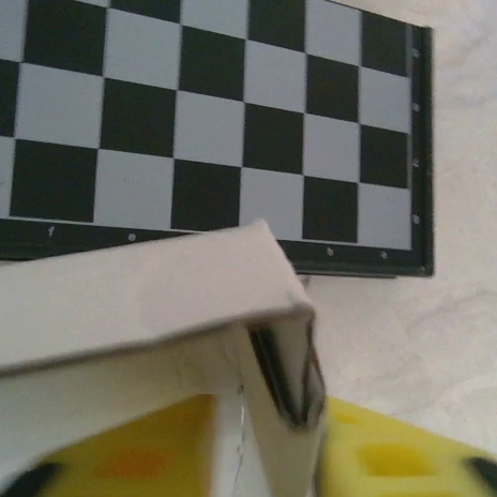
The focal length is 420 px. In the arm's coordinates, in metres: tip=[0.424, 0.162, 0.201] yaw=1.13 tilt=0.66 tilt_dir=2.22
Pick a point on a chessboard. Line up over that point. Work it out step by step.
Chessboard: pixel (87, 123)
Where the gripper would land: (173, 354)
Offset right in the image ≈ -0.047 m
Offset up in the image ≈ 0.121 m
Image right, in the arm's axes = (cos(yaw), sin(yaw)) = (cos(1.13), sin(1.13)) = (0.427, 0.904)
Image up, in the arm's axes = (-sin(yaw), cos(yaw)) = (-0.904, 0.427)
Move = offset right · image right + offset up · image up = -0.047 · (0.427, 0.904) + 0.121 · (-0.904, 0.427) = (-0.129, 0.009) m
Goal = tip + move = (0.424, 0.162) + (-0.129, 0.009) = (0.295, 0.171) m
Distance to move = √((-0.129)² + 0.009²) = 0.129 m
Already lined up (within 0.02 m)? 0.129 ≥ 0.02, so no
